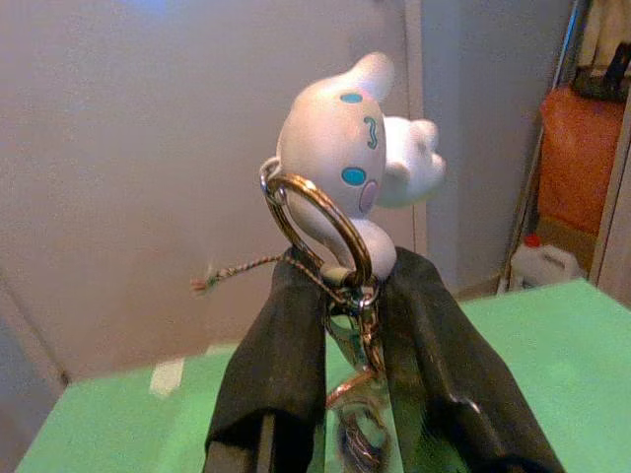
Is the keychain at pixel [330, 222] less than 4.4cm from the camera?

nope

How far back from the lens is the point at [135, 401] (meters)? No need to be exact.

The point at [135, 401] sits about 0.40m away.

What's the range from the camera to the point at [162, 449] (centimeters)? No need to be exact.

Somewhere near 35cm.

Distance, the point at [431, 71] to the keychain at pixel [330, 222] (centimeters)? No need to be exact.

Best guess: 87cm.

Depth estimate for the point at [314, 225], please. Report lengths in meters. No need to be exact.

The point at [314, 225] sits about 0.08m away.

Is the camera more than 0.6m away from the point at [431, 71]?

yep

